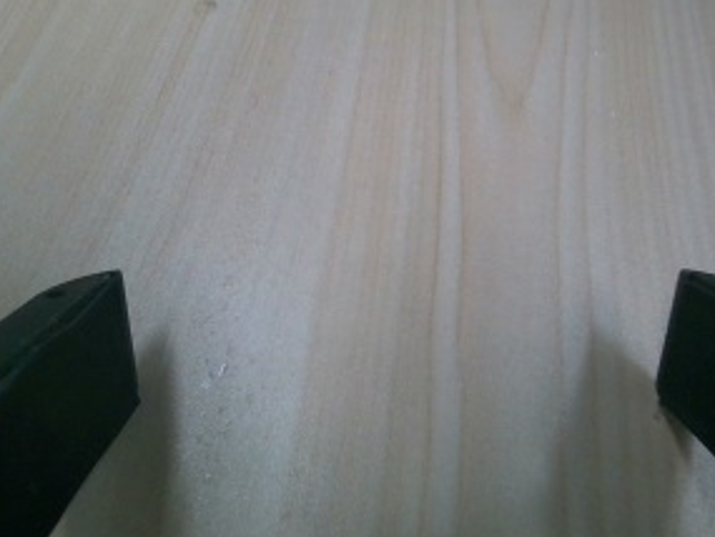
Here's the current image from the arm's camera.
Between the surface at 375,28 and the surface at 487,345, which is nearer the lens?
The surface at 487,345

Tell me if the surface at 380,375 is nearer to the camera than 13 centimetres. Write 1 for yes and 0 for no.
1

Estimate depth: the surface at 550,94.
12.9 centimetres

Compute the norm of the vector from the surface at 578,154 to the surface at 490,61.
3.2 centimetres

